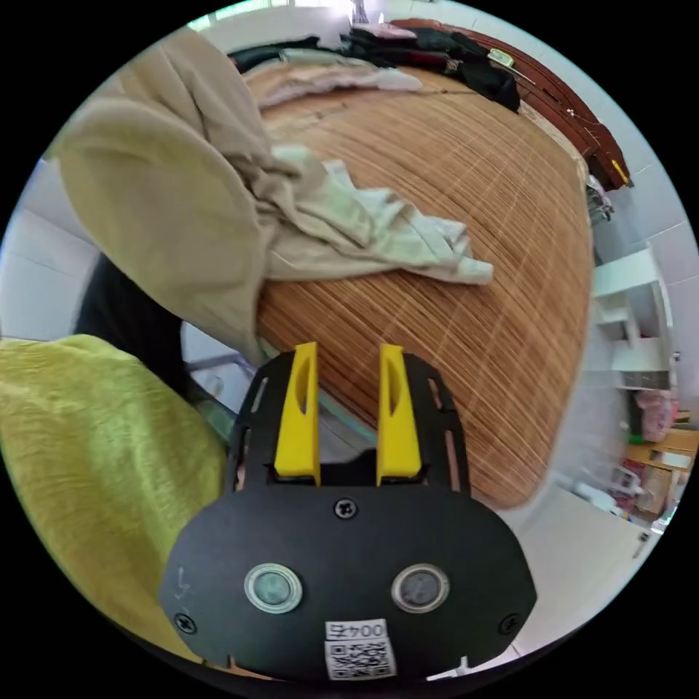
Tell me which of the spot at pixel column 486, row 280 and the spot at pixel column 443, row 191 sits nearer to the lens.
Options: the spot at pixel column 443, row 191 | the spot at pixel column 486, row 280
the spot at pixel column 486, row 280
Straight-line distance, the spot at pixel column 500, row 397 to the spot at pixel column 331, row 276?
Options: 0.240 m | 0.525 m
0.240 m
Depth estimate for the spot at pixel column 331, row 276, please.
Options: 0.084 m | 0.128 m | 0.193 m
0.193 m
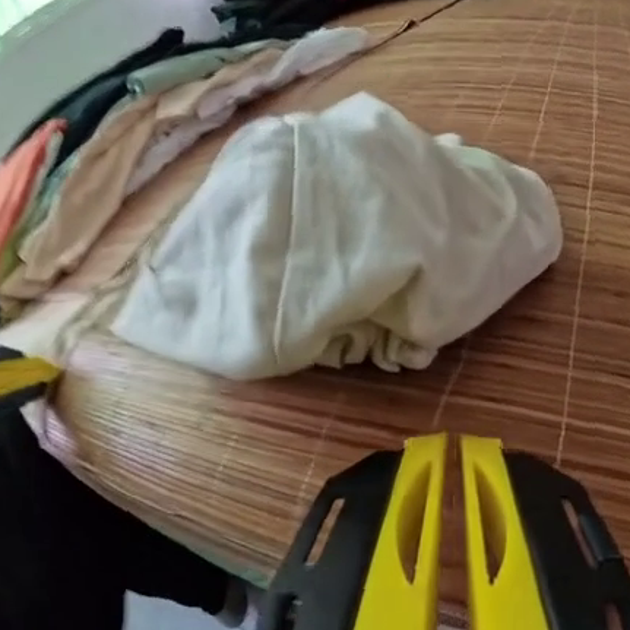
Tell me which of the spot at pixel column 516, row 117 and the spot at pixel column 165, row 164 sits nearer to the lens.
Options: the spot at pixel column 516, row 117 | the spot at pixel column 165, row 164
the spot at pixel column 516, row 117
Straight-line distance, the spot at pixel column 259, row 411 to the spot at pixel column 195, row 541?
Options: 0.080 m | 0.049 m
0.080 m
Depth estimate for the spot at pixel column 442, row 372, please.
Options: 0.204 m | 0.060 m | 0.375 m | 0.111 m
0.204 m
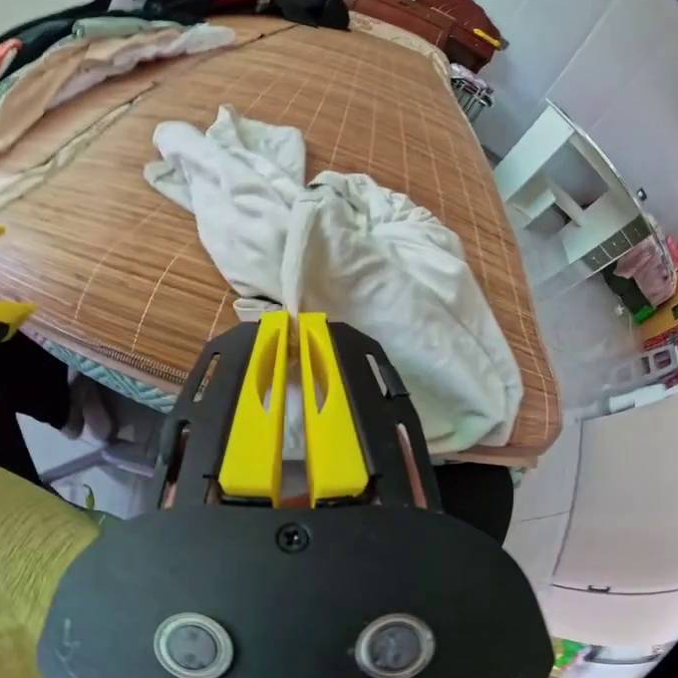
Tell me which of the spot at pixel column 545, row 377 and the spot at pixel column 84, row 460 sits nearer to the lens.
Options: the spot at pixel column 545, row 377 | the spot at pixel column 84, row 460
the spot at pixel column 545, row 377
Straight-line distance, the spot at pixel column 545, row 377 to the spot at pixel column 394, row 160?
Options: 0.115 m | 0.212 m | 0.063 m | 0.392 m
0.392 m
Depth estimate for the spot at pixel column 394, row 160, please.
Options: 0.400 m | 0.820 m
0.400 m
